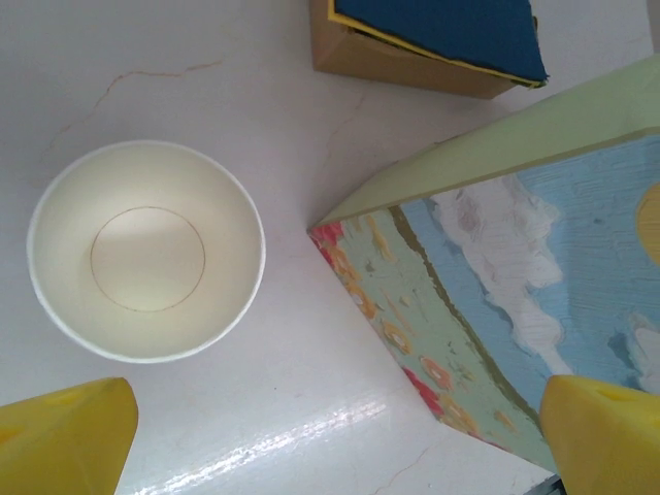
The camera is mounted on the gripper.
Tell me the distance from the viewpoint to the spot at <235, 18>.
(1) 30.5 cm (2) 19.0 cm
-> 1
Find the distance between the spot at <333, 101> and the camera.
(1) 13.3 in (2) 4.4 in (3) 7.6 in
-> 1
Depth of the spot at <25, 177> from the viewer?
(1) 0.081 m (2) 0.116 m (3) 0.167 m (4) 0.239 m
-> 4
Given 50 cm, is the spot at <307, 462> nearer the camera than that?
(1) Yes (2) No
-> 1
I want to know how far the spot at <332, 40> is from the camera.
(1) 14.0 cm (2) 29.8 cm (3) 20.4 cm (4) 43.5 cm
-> 2
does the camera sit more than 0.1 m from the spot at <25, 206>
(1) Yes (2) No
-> 1
